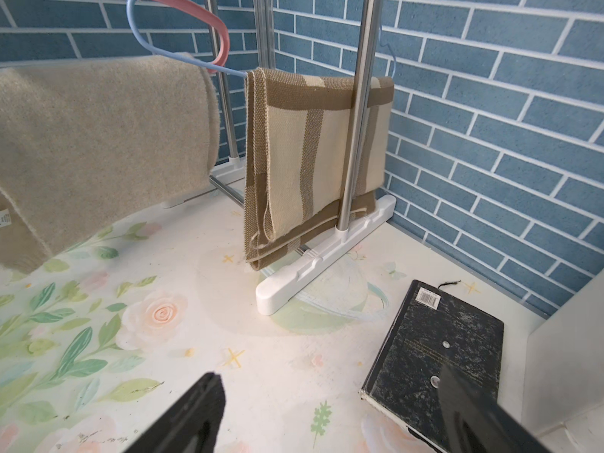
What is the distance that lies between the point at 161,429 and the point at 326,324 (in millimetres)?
355

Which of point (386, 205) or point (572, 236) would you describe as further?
point (386, 205)

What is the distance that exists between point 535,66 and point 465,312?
1.154 feet

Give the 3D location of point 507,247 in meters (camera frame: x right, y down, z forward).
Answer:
(0.388, 0.036, 0.443)

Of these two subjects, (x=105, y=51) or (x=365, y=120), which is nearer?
(x=365, y=120)

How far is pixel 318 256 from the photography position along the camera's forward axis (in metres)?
0.451

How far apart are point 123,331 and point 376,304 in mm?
392

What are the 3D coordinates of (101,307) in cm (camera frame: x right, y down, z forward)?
(-31.1, 11.9, 42.6)

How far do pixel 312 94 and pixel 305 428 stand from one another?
37.8 centimetres

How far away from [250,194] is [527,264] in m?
0.495

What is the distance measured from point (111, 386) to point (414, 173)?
1.963ft

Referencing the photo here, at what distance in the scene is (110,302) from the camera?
17.00 inches

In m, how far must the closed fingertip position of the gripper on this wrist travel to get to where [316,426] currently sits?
0.271

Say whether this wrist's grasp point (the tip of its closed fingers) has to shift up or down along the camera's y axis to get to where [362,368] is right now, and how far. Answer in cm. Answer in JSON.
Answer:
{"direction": "down", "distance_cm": 13.5}

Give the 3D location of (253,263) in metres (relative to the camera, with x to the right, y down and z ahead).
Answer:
(-0.069, 0.052, 0.384)

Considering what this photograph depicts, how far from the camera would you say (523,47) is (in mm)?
335

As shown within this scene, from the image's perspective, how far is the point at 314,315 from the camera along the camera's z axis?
0.413 metres

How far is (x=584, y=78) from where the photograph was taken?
302mm

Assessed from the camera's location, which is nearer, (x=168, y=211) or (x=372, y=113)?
(x=372, y=113)

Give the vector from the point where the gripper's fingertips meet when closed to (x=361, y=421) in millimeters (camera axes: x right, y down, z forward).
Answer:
(65, 172, 210)

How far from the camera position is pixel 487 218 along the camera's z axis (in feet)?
1.496

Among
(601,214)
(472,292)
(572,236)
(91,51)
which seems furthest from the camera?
(91,51)

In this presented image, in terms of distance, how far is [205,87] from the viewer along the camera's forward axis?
1.443 feet

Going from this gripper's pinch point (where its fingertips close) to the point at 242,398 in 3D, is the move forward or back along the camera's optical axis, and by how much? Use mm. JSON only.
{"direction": "forward", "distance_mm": 233}

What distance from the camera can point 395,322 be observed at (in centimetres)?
38.1

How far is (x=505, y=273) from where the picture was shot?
0.461 meters

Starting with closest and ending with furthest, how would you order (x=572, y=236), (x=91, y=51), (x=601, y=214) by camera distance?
1. (x=601, y=214)
2. (x=572, y=236)
3. (x=91, y=51)
